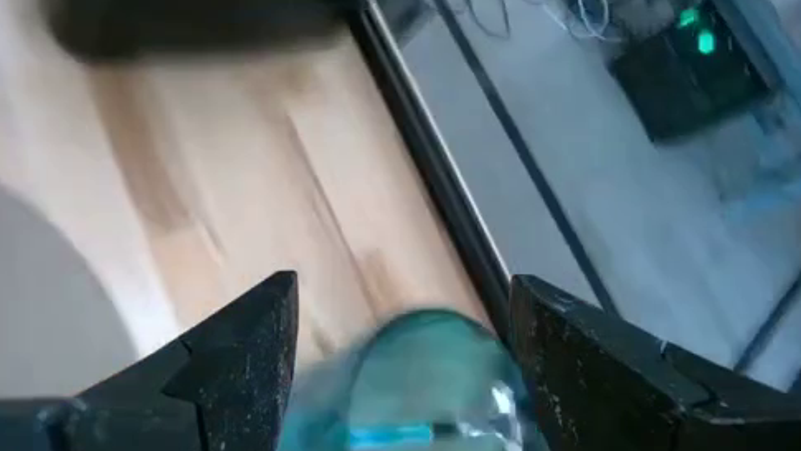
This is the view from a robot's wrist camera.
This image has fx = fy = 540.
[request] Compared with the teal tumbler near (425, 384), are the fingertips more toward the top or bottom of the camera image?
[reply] top
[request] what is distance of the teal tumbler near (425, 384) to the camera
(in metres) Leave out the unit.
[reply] 0.201
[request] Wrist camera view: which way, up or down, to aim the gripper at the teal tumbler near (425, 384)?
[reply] down
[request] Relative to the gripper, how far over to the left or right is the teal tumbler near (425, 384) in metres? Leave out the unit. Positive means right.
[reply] 0.014
